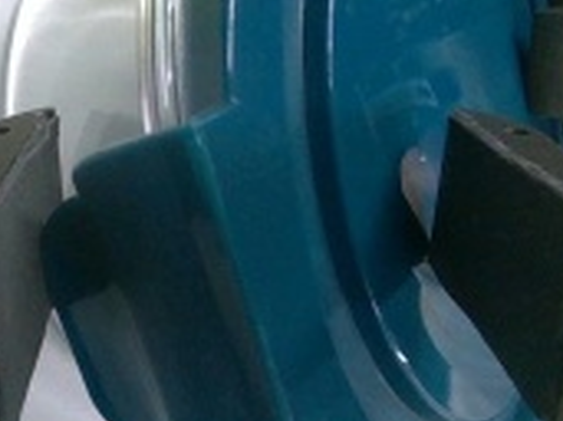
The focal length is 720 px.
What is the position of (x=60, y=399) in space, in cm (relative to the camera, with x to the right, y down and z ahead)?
(-4.4, 3.8, 14.0)

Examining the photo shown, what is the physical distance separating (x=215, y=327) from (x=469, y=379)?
0.171ft

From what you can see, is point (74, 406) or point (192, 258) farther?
point (74, 406)

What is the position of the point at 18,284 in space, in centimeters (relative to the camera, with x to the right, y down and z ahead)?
(-3.0, 0.8, 7.9)

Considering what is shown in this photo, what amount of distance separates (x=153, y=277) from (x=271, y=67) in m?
0.027

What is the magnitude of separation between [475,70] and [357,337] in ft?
0.211

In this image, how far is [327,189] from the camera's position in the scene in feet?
0.291

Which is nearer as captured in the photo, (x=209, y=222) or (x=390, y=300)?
(x=209, y=222)

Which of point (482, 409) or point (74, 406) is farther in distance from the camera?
point (74, 406)

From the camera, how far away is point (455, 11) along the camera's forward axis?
0.126m

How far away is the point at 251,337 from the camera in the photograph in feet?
0.243

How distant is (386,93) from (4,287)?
5.7 centimetres

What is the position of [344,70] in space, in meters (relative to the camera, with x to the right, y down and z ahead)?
(0.008, -0.018, 0.091)

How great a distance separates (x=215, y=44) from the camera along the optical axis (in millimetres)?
75

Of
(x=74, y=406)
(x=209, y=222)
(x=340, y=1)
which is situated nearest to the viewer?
(x=209, y=222)

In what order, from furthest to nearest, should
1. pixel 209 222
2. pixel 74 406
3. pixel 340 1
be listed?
pixel 74 406, pixel 340 1, pixel 209 222

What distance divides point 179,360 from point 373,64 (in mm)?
47

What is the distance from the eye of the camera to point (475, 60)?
134 millimetres

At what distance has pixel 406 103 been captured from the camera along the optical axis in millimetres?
106

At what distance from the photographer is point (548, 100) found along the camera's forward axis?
15.8 cm

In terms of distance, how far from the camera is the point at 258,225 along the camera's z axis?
0.249ft

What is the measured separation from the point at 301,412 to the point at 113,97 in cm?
10.0

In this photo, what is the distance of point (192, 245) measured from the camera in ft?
0.240
